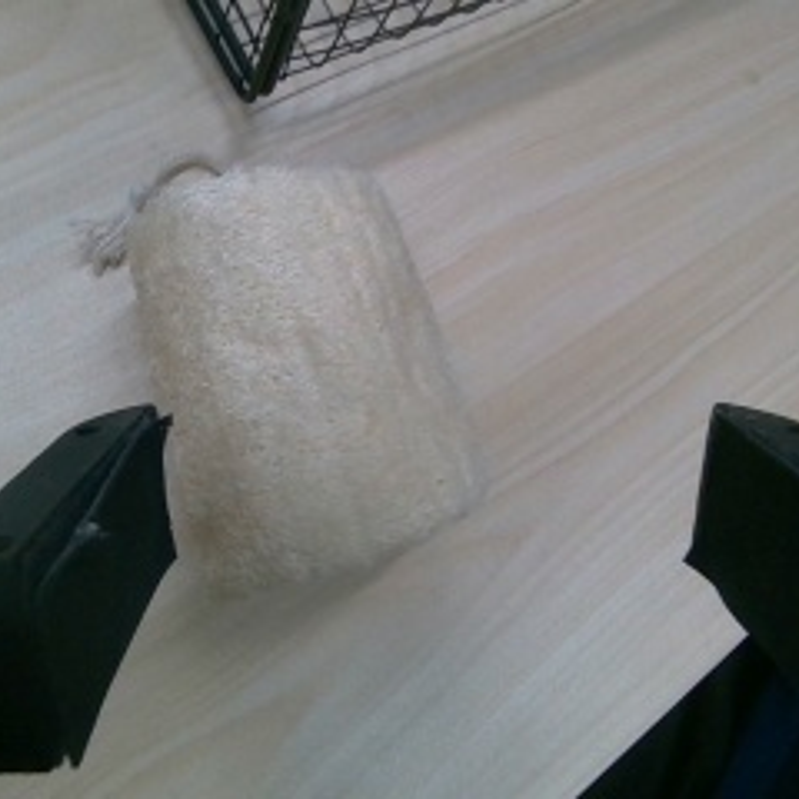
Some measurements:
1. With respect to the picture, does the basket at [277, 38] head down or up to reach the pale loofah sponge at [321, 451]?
down
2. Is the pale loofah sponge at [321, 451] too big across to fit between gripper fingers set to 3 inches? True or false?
False
